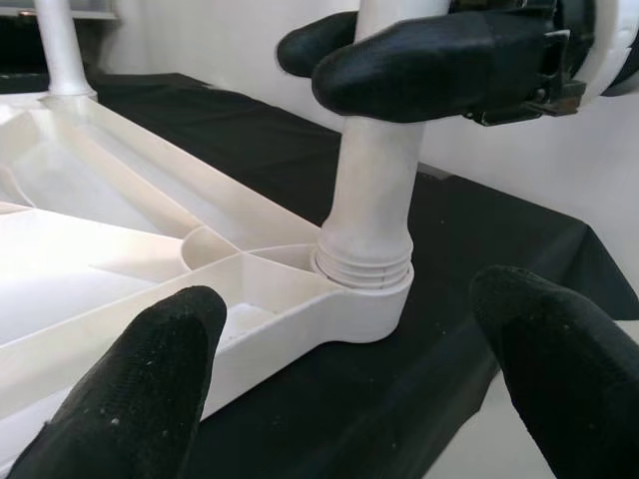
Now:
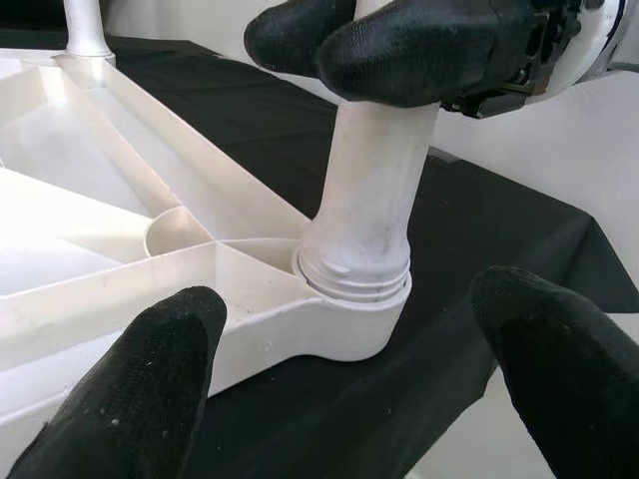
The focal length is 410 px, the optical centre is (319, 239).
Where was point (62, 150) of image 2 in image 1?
[67, 186]
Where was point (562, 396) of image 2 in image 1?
on the gripper
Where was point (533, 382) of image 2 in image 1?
on the gripper
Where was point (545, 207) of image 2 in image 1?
[541, 217]
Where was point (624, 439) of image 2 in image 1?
on the gripper
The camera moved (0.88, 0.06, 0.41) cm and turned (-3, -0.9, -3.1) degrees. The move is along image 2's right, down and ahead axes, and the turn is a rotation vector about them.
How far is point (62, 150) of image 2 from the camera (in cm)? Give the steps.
In image 1: (67, 186)
Lens distortion: small
Corrected for the turn = (67, 186) rotated by (3, 0.9, 3.1) degrees = (77, 151)
Disparity in x = 77 - 62 = 15 px
Pixels from centre = 77 - 319 = -242 px
Depth = (focal length * move right - pixels from centre * move ahead) / disparity = (410 * 0.88 - (-242) * 0.41) / 15 = (360.8 - (-99.22)) / 15 = 460.02 / 15 = 30.7 cm
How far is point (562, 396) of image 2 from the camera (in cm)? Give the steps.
In image 1: it moves with the camera, so can't triangulate
Depth by eye ≈ 6.8 cm
